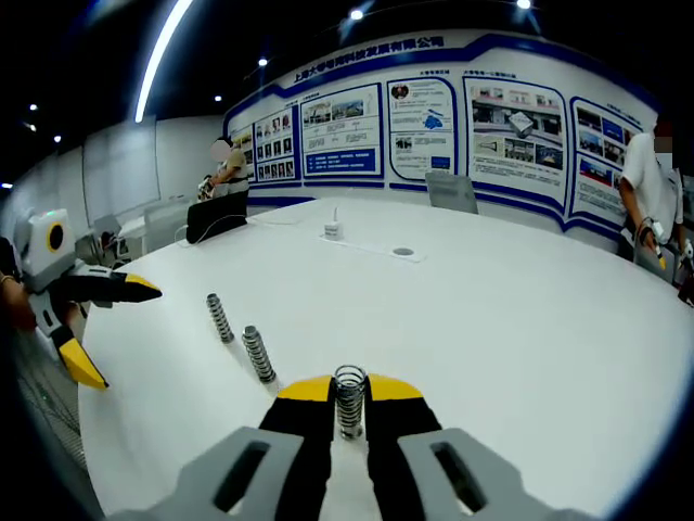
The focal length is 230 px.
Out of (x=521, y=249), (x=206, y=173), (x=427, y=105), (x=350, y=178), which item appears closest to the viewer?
(x=521, y=249)

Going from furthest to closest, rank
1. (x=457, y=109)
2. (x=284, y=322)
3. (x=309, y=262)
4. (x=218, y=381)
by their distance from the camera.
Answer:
(x=457, y=109), (x=309, y=262), (x=284, y=322), (x=218, y=381)

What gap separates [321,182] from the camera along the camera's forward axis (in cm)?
275.2

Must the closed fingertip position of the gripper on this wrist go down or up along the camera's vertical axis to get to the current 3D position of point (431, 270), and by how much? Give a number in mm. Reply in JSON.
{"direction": "up", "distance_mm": 58}

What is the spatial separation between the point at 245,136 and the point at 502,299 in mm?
4379

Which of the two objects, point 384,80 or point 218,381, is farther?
point 384,80

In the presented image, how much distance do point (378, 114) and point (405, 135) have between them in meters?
0.37

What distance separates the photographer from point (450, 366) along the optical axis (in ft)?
0.61

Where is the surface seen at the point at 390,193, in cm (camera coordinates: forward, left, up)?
(227.4, -41.6, 78.1)

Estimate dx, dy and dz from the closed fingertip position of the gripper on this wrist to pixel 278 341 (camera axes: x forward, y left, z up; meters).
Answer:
(0.102, 0.082, -0.016)

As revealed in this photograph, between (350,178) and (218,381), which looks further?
(350,178)

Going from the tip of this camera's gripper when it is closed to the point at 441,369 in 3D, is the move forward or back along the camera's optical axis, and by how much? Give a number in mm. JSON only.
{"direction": "forward", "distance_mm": 59}

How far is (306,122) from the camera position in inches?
97.09

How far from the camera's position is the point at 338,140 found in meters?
2.34

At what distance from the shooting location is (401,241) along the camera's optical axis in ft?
1.69

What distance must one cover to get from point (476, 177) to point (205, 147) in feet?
15.95

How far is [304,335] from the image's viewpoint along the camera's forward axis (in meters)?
0.24

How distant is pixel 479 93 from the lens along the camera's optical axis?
1.29 m

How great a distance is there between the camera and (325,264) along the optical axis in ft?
1.34

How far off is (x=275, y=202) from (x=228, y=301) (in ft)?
11.49

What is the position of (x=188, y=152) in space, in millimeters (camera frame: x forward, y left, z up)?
(3271, 3277, 2333)

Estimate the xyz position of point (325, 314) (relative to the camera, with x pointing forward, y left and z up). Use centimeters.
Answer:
(27.3, 3.1, -5.6)

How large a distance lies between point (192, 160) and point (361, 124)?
364.2cm

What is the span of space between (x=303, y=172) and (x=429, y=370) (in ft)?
10.16

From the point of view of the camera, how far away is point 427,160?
6.185 feet

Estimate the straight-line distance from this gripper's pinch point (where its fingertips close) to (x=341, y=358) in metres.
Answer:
0.09

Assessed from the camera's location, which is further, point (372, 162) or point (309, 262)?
point (372, 162)
